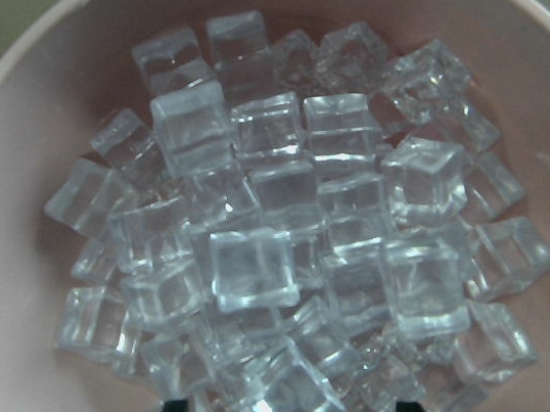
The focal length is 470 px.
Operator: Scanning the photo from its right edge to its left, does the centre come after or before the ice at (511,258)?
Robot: after
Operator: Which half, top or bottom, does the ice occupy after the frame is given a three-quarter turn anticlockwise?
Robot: bottom
